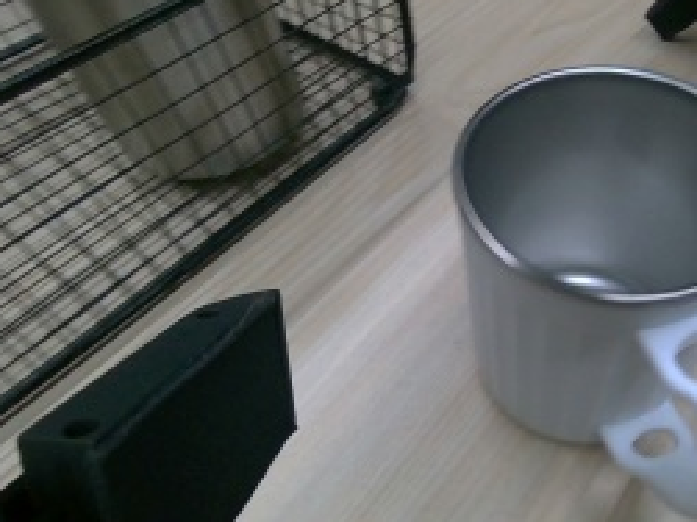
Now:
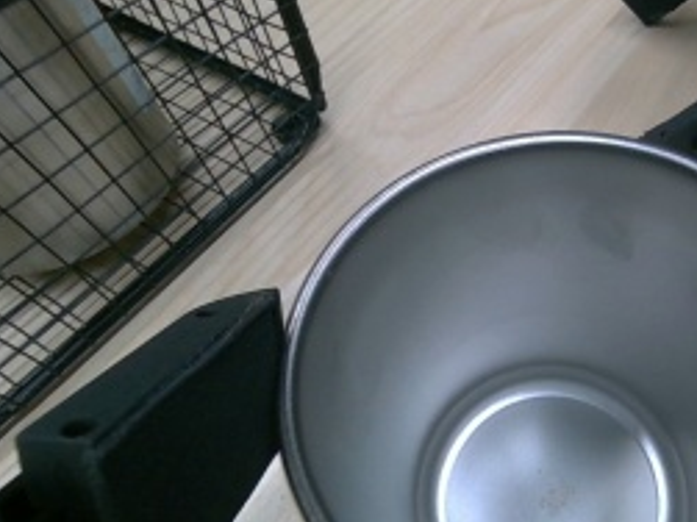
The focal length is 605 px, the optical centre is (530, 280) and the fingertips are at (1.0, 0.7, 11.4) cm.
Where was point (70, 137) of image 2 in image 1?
[239, 86]
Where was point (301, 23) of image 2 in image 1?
[410, 12]
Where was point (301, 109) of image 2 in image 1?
[392, 82]
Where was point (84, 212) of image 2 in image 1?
[236, 142]
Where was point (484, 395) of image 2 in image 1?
[541, 273]
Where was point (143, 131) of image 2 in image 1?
[284, 87]
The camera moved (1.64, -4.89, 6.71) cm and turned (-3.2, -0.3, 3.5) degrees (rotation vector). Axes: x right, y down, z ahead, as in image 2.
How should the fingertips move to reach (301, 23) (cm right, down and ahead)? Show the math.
Same point in image 1: (410, 12)
Lens distortion: small
With the camera's turn undone = (410, 12) rotated by (3.2, 0.3, -3.5) degrees = (393, -21)
Parallax in x = 393 - 301 = 92 px
Pixels from centre = 393 - 530 = -137 px
Depth = (focal length * move right - pixels from centre * move ahead) / parallax = (605 * 1.64 - (-137) * 6.71) / 92 = (992.2 - (-919.27)) / 92 = 1911.47 / 92 = 20.8 cm
Right of the camera = (x - centre x) * depth / focal length = (301 - 530) * 20.8 / 605 = -7.9 cm
Down from the camera = (y - centre y) * depth / focal length = (23 - 280) * 20.8 / 605 = -8.8 cm
Offset = (right, down, depth) - fingertips = (-7.9, -8.8, 20.8) - (1.0, 0.7, 11.4) = (-8.9, -9.5, 9.4) cm
Between the fingers? no
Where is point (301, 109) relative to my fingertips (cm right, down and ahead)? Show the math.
Same point in image 1: (392, 82)
Lens distortion: small
With the camera's turn undone = (392, 82) rotated by (3.2, 0.3, -3.5) degrees = (380, 53)
Parallax in x = 380 - 301 = 79 px
Pixels from centre = 380 - 530 = -150 px
Depth = (focal length * move right - pixels from centre * move ahead) / parallax = (605 * 1.64 - (-150) * 6.71) / 79 = (992.2 - (-1006.5)) / 79 = 1998.7 / 79 = 25.3 cm
Right of the camera = (x - centre x) * depth / focal length = (301 - 530) * 25.3 / 605 = -9.6 cm
Down from the camera = (y - centre y) * depth / focal length = (109 - 280) * 25.3 / 605 = -7.2 cm
Offset = (right, down, depth) - fingertips = (-9.6, -7.2, 25.3) - (1.0, 0.7, 11.4) = (-10.6, -7.9, 13.9) cm
Between the fingers? no
